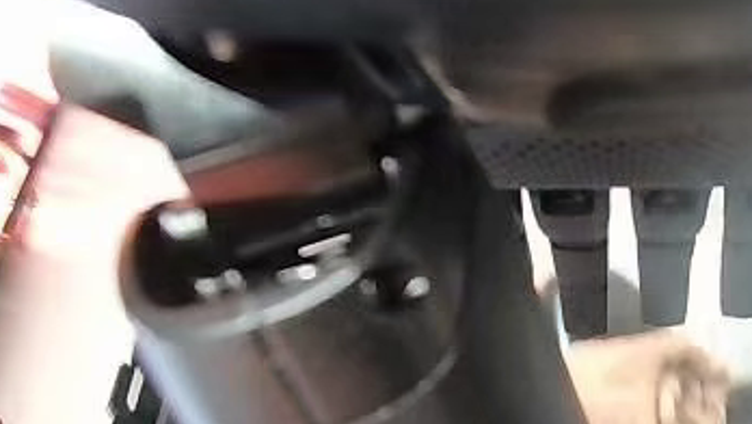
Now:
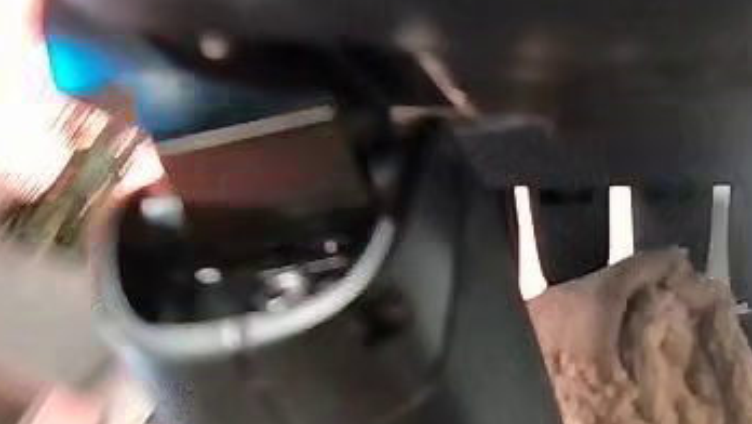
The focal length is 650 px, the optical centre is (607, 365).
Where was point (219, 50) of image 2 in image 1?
on the gripper
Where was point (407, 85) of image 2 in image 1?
on the gripper
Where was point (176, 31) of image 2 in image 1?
on the gripper
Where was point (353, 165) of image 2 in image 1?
on the gripper
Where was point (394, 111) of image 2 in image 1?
on the gripper
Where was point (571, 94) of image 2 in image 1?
on the gripper
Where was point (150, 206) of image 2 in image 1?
on the gripper
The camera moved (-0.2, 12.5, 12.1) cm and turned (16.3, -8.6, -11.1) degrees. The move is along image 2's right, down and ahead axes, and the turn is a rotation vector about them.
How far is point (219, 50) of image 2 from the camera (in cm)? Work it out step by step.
Match in image 1: it moves with the camera, so can't triangulate
Depth by eye ≈ 5.2 cm
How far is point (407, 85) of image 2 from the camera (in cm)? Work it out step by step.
Match in image 1: it moves with the camera, so can't triangulate
Depth by eye ≈ 5.8 cm
